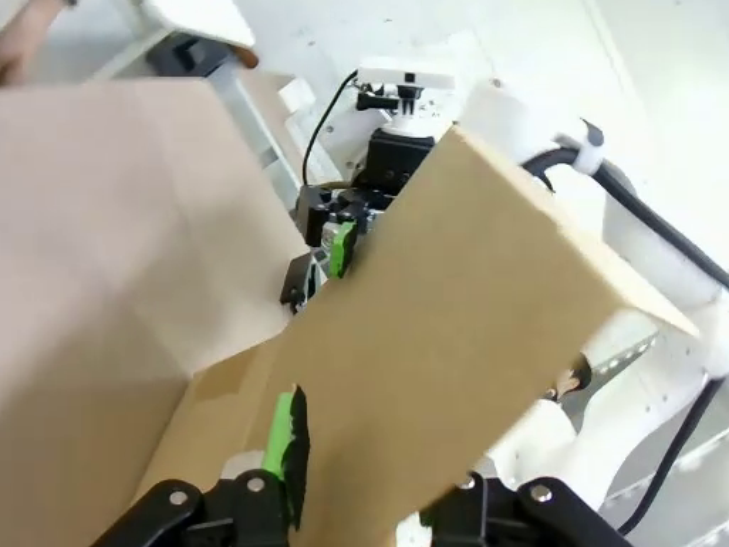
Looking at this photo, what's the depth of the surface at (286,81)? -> 1.97 metres
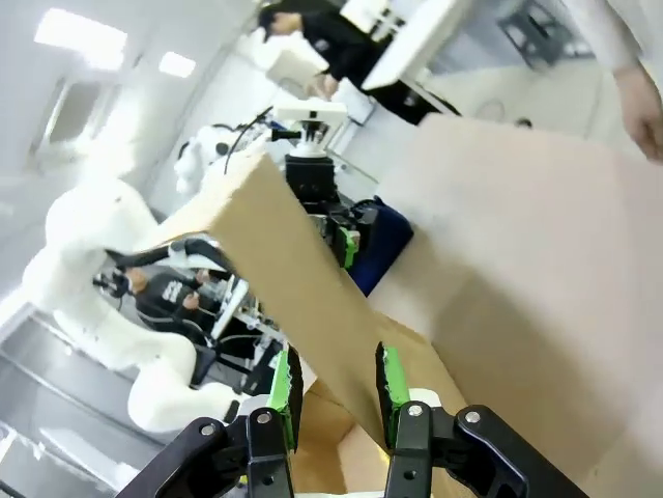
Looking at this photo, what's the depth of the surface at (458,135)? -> 0.59 metres
